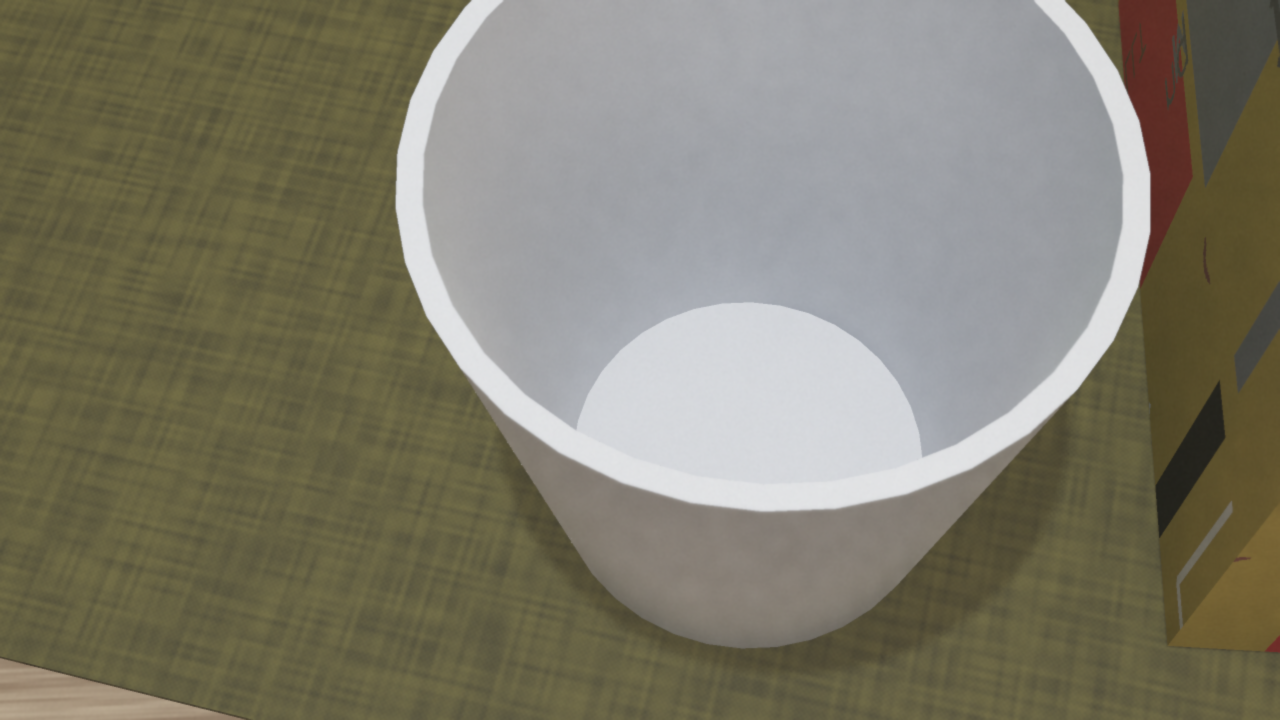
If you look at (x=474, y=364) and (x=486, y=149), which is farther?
(x=486, y=149)

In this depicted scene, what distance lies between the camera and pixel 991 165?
0.227 metres

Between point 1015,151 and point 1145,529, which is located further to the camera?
point 1145,529

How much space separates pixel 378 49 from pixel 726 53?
0.096 meters

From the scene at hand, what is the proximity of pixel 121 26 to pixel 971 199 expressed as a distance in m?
0.165

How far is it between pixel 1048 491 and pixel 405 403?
102 mm

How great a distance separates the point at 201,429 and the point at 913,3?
5.16 inches

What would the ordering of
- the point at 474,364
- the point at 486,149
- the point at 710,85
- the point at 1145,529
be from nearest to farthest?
the point at 474,364 → the point at 486,149 → the point at 710,85 → the point at 1145,529

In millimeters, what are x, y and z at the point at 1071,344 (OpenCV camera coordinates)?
(48, -2, 191)

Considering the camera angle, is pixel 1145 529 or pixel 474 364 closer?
pixel 474 364

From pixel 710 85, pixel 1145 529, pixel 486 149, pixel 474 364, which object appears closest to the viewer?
pixel 474 364

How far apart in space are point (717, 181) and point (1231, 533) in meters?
0.088

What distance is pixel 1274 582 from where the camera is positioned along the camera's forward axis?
9.02 inches

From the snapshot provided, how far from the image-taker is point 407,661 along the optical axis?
256 millimetres

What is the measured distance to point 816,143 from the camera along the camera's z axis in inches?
9.74

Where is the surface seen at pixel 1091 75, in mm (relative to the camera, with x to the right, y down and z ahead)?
(53, -33, 201)

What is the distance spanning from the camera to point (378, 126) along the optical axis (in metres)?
0.302

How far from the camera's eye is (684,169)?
0.252 metres

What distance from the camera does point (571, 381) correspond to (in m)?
0.263

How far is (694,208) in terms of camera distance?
0.851ft

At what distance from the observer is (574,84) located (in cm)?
22.8

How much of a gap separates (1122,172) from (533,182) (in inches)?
3.08

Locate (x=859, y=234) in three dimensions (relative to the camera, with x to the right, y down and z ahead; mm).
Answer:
(33, -19, 258)
